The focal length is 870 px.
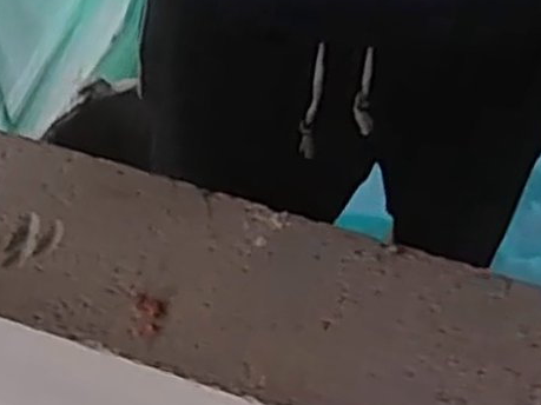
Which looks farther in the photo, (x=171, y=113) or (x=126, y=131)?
(x=126, y=131)

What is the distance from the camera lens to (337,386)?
379 mm

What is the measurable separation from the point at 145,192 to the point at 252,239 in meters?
0.060

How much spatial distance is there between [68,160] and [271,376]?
0.153 m

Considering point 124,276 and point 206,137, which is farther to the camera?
point 206,137

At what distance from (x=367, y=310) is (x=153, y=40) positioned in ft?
1.254

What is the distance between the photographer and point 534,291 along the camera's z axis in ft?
1.339

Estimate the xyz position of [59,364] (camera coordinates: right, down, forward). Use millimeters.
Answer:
(-105, 80, 419)

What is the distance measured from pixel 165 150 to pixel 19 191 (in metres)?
0.364

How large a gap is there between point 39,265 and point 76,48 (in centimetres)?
204.7

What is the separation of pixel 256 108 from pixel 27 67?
1624 millimetres

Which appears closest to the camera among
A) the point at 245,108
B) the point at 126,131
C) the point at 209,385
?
the point at 209,385

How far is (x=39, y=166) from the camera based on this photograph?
17.18 inches

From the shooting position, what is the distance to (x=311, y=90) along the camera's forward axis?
66.7 cm

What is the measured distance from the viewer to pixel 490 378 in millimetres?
384

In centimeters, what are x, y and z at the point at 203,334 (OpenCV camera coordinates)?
(-3.1, 6.0, 39.0)

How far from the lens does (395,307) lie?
15.92 inches

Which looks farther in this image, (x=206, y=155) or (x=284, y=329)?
(x=206, y=155)

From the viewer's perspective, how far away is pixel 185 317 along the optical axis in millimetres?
394

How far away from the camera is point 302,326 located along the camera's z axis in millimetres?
397

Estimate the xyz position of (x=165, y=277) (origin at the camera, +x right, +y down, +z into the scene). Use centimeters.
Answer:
(-5.0, 3.5, 40.6)

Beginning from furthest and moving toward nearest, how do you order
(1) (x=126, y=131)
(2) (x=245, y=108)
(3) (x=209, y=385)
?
(1) (x=126, y=131), (2) (x=245, y=108), (3) (x=209, y=385)

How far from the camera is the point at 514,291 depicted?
40.9 cm
